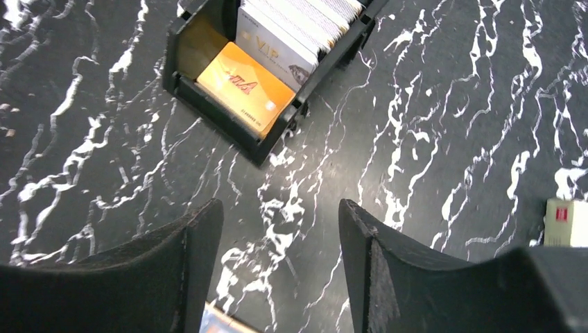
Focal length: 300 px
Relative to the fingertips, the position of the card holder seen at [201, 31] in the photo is higher.
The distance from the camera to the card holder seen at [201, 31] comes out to 25.6 centimetres.
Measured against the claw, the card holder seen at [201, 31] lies left.
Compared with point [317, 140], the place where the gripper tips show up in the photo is lower.
